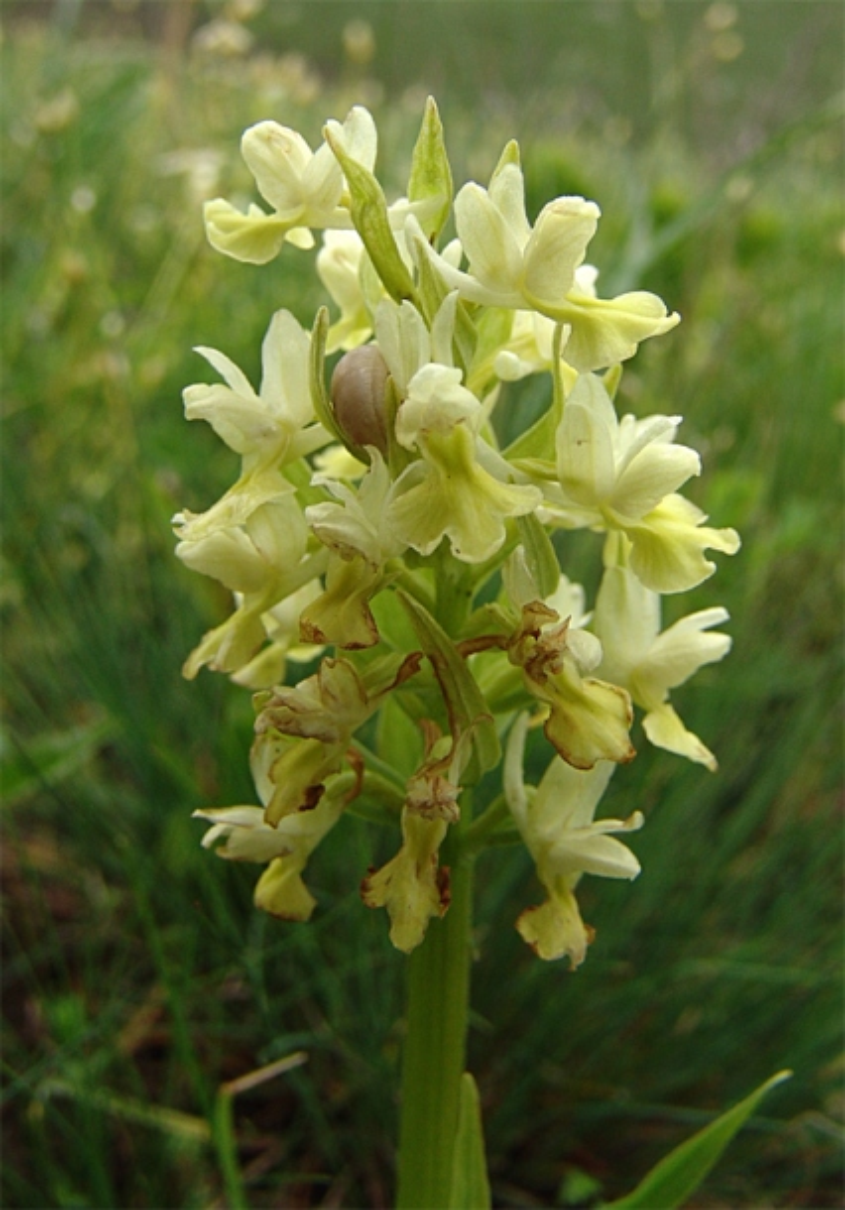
1. Length of the thin leaf @ 373,223 (longest side), in millimeters?
16 millimeters.
2. What's the minimum gripper opening that fits around the green stem, in millimeters?
6 millimeters.
3. what is distance of the green leaf @ 693,1159 to the camera
Measure in millimeters.
182 millimeters.
4. The flower cluster, length end to end, in millimeters?
77 millimeters.
5. Planning a pinch grasp on the flower cluster: how wide is it, in millimeters?
49 millimeters.
